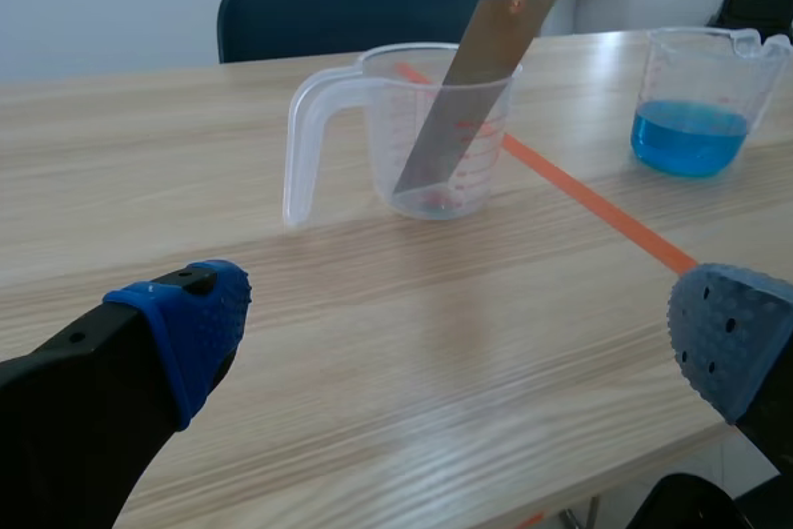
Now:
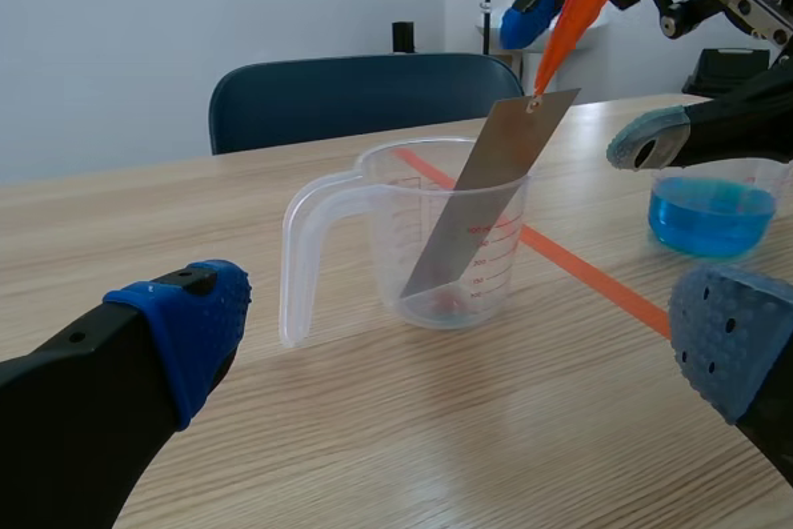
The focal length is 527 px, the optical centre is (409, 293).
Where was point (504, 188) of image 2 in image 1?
[489, 86]
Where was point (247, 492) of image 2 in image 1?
[253, 332]
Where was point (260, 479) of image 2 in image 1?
[264, 323]
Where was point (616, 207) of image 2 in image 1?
[604, 129]
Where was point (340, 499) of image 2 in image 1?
[331, 340]
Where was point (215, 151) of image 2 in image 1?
[222, 60]
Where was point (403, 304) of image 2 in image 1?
[395, 199]
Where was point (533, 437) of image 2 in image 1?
[498, 305]
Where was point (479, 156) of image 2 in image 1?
[465, 53]
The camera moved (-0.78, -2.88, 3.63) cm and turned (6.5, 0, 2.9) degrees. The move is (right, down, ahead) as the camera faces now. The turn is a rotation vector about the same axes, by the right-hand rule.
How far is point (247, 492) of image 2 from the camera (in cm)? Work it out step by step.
In image 1: (253, 332)
Lens distortion: small
Without the rotation = (253, 332) rotated by (-6.5, 0, -2.9) degrees = (254, 401)
Shift in y = 401 − 492 = -91 px
Pixels from centre = 401 − 293 = 108 px
Depth = (focal length × move down − pixels from centre × move ahead) ÷ shift = (527 × (-2.88) − 108 × 3.63) ÷ (-91) = (-1517.76 − 392.04) ÷ (-91) = -1909.8 ÷ (-91) = 21.0 cm
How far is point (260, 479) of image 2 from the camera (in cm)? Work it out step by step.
In image 1: (264, 323)
Lens distortion: small
Without the rotation = (264, 323) rotated by (-6.5, 0, -2.9) degrees = (265, 391)
Shift in y = 391 − 479 = -88 px
Pixels from centre = 391 − 293 = 98 px
Depth = (focal length × move down − pixels from centre × move ahead) ÷ shift = (527 × (-2.88) − 98 × 3.63) ÷ (-88) = (-1517.76 − 355.74) ÷ (-88) = -1873.5 ÷ (-88) = 21.3 cm
